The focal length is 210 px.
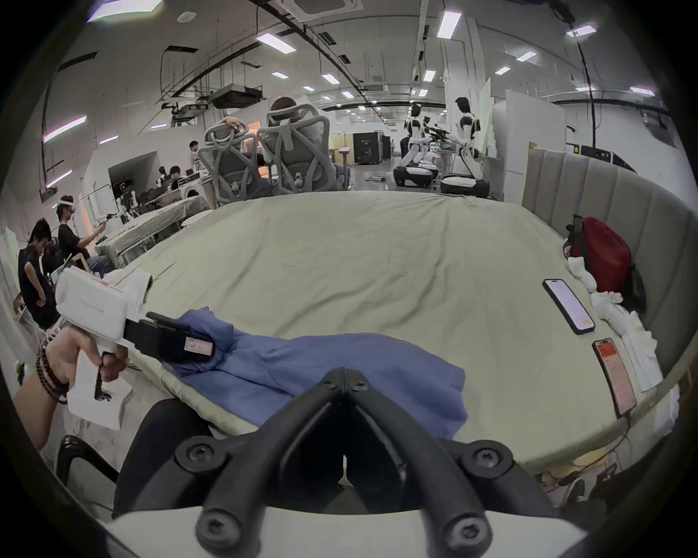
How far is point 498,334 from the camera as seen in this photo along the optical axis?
0.26 meters

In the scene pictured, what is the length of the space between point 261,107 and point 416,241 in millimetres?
7790

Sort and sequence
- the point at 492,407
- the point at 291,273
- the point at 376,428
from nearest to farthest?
the point at 376,428 → the point at 492,407 → the point at 291,273

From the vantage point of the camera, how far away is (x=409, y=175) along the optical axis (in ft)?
10.53

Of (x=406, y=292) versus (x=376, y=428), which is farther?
(x=406, y=292)

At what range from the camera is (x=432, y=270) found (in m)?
0.41

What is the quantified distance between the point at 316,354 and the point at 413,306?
0.641ft

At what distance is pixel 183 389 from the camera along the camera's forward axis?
208mm

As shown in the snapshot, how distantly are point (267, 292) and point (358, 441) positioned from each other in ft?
1.19

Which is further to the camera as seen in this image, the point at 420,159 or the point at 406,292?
the point at 420,159

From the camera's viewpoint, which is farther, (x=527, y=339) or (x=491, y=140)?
(x=491, y=140)

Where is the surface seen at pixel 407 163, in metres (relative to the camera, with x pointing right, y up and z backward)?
(1.045, 2.084, -3.247)

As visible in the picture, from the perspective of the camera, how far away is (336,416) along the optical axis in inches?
3.04

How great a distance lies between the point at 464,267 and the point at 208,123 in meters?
8.64

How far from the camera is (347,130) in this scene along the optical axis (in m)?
6.12

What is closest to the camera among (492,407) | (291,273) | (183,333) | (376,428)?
(376,428)

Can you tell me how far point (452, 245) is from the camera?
49.4 centimetres

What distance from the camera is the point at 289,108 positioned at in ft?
3.09

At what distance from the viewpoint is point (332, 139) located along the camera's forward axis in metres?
6.14

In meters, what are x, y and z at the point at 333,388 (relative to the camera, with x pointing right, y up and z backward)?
(-0.007, -0.048, -0.083)

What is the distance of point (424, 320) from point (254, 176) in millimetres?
1814

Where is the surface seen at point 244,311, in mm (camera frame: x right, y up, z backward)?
(-191, -60, -346)

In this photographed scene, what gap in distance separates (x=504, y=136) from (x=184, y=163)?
8.16 metres
